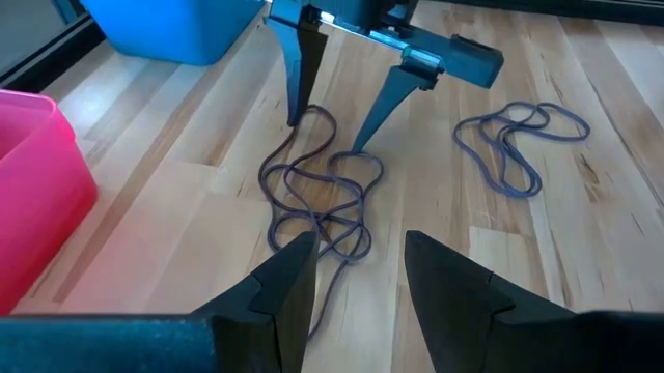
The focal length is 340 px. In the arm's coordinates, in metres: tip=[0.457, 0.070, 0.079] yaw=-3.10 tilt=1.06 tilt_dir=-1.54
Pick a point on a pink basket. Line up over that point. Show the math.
Pink basket: pixel (47, 182)
Spot straight below the gripper: (351, 335)
Gap right in the picture ≈ -0.164 m
Gap up in the picture ≈ 0.064 m
Picture right, in the arm's axes = (cos(yaw), sin(yaw)) = (cos(-3.10), sin(-3.10)) = (-0.999, -0.042)
Picture up, in the arm's axes = (-sin(yaw), cos(yaw)) = (0.042, -0.999)
Move = gap right · picture right + gap up · picture up = -0.164 · (-0.999, -0.042) + 0.064 · (0.042, -0.999) = (0.167, -0.057) m
Target = tip + move = (0.457, 0.070) + (0.167, -0.057) = (0.624, 0.013) m
Distance to move = √(0.167² + (-0.057)²) = 0.176 m
Lined up to begin with (within 0.02 m)? 0.176 ≥ 0.02, so no
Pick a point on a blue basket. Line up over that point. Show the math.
Blue basket: pixel (183, 31)
Spot straight below the gripper: (351, 335)
Gap right in the picture ≈ -0.140 m
Gap up in the picture ≈ 0.238 m
Picture right, in the arm's axes = (cos(yaw), sin(yaw)) = (cos(-3.10), sin(-3.10)) = (-0.999, -0.042)
Picture up, in the arm's axes = (-sin(yaw), cos(yaw)) = (0.042, -0.999)
Move = gap right · picture right + gap up · picture up = -0.140 · (-0.999, -0.042) + 0.238 · (0.042, -0.999) = (0.150, -0.232) m
Target = tip + move = (0.457, 0.070) + (0.150, -0.232) = (0.607, -0.162) m
Distance to move = √(0.150² + (-0.232)²) = 0.276 m
Lined up to begin with (within 0.02 m)? 0.276 ≥ 0.02, so no
